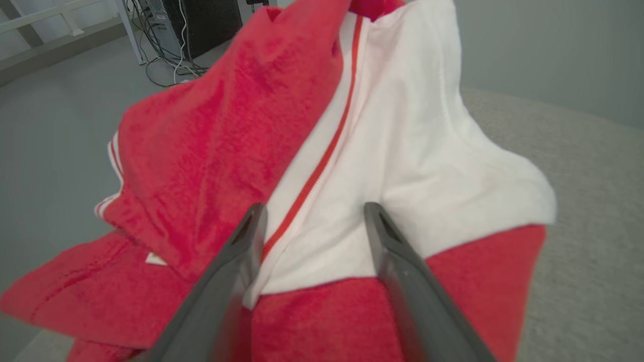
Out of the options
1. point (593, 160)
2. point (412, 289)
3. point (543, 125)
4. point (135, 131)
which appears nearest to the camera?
point (412, 289)

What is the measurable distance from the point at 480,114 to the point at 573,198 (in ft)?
0.343

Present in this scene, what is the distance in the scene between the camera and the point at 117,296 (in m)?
0.097

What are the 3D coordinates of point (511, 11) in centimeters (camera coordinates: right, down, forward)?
(30.4, -29.1, 37.8)

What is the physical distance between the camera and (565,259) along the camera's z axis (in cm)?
11.7

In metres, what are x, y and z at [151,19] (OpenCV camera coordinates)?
(-0.861, -0.863, 1.181)

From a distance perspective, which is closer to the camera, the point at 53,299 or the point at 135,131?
the point at 53,299

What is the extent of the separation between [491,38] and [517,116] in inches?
12.24

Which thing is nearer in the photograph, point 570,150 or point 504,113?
point 570,150

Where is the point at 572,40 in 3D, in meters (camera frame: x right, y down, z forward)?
(0.390, -0.236, 0.358)

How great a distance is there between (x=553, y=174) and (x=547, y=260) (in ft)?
0.236

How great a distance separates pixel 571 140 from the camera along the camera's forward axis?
0.183 meters

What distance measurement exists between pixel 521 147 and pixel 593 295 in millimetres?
112

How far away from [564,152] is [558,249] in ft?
0.317

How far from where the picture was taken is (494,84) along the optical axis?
17.89 inches

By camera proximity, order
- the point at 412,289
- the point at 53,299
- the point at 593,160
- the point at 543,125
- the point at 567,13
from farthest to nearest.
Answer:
the point at 567,13, the point at 543,125, the point at 593,160, the point at 53,299, the point at 412,289

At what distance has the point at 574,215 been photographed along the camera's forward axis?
13.3cm

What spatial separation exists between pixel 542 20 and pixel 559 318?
0.483 m

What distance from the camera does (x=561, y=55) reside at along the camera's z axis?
14.85 inches

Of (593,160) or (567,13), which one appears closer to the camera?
(593,160)

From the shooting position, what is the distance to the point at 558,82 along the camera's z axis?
40.1 cm

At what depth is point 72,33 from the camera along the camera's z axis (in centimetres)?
148.4

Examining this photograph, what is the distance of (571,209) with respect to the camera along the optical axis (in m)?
0.136
